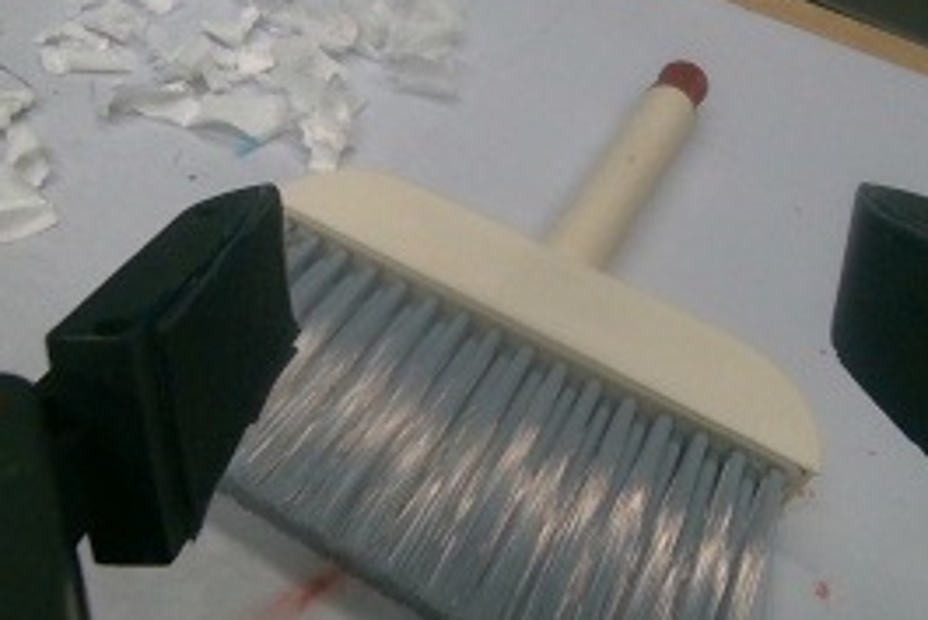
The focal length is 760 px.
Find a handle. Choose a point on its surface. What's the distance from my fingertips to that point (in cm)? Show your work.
Where the fingertips would meet: pixel (562, 265), depth ≈ 11.2 cm
Handle: pixel (593, 222), depth ≈ 25.4 cm
Ahead = object depth − fingertip depth = 25.4 − 11.2 = 14.2 cm
Right of the fingertips ≈ 2.2 cm
Down from the fingertips ≈ -0.4 cm
Straight-line distance = √(ahead² + right² + down²) = √(14.2² + 2.2² + (-0.4)²) = 14.4 cm
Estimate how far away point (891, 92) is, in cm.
37.7
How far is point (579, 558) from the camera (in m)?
0.164
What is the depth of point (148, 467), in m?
0.067
